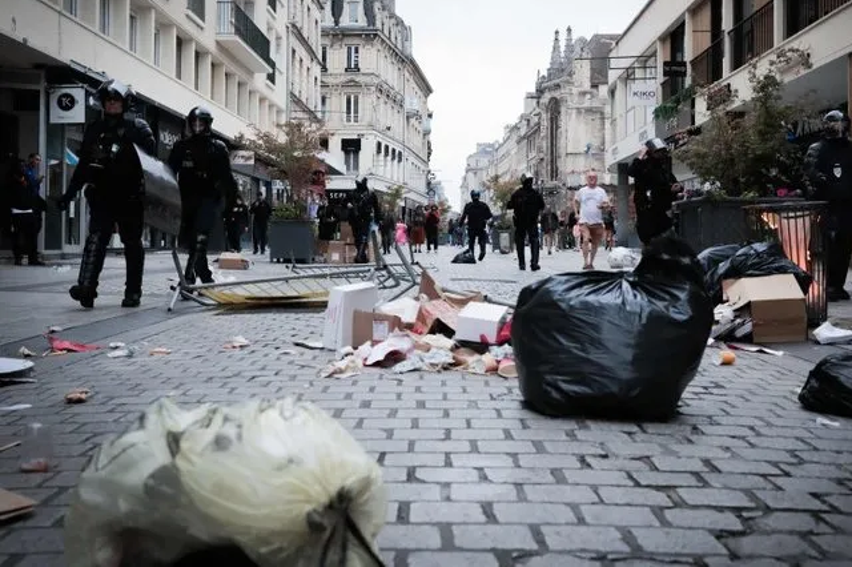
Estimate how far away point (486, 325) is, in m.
5.621
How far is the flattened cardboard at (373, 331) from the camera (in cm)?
582.0
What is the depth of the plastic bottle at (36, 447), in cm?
298.4
